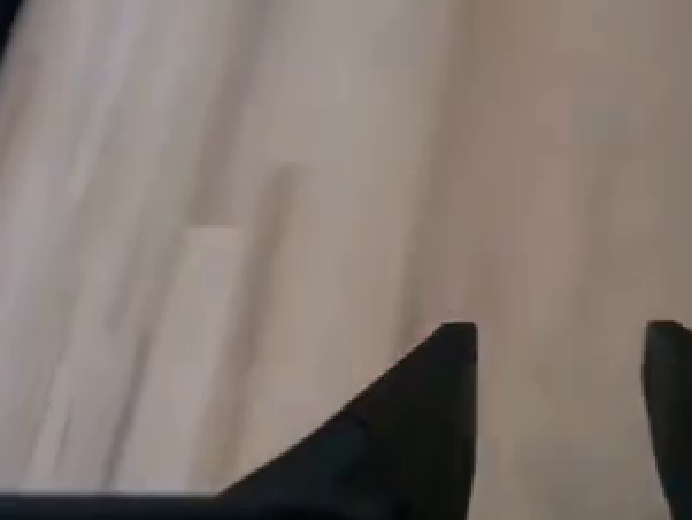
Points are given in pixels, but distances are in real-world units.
Give an estimate of the distance between point (x=226, y=371) and point (x=394, y=463). -> 268 millimetres
Give me the range from the camera to point (x=456, y=498). -> 86 millimetres
From where this photo was taken, how far away is point (x=633, y=436)? -> 206 millimetres
Relative to point (x=226, y=371), how far back does point (x=12, y=130) sit? -> 190 millimetres
